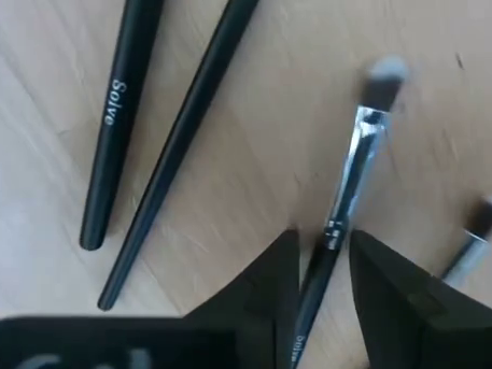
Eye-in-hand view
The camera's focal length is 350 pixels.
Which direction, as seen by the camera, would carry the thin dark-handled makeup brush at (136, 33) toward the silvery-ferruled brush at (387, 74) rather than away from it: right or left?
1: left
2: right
2
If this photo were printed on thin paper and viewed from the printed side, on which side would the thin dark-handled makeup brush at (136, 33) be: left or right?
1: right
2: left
2
